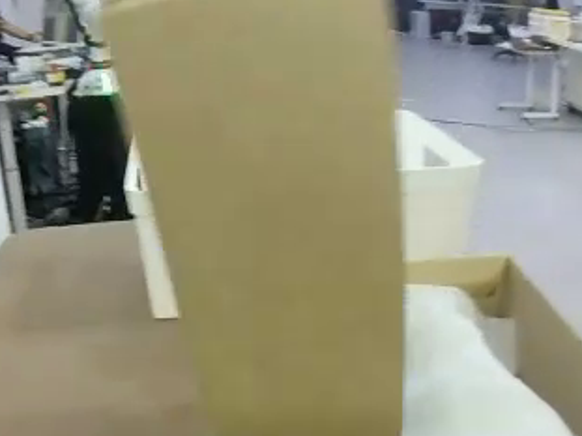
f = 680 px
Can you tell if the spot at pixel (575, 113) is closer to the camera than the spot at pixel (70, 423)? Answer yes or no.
no
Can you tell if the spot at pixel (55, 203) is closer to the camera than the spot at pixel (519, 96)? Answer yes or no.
yes
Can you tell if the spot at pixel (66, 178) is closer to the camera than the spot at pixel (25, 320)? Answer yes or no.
no
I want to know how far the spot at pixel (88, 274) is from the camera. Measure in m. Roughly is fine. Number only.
0.8
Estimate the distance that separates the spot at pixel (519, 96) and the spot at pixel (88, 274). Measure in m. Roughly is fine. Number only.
5.6
